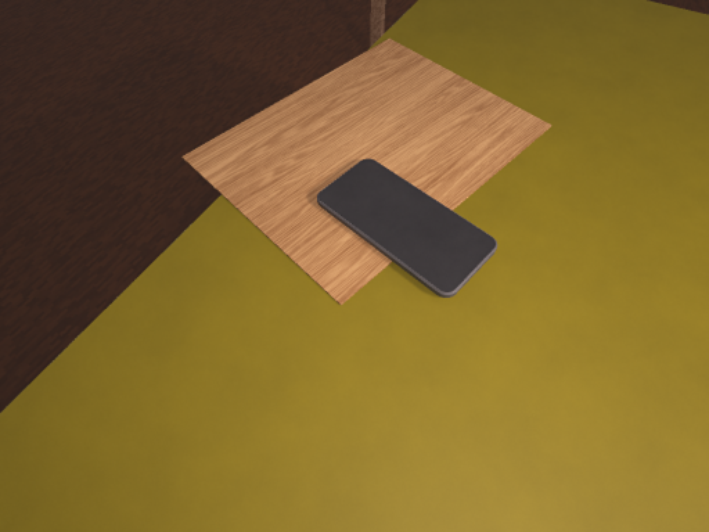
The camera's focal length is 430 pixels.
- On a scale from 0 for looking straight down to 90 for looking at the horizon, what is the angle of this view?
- 33°
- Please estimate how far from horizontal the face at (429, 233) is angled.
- 0°
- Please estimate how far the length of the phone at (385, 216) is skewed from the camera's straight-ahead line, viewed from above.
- 45°
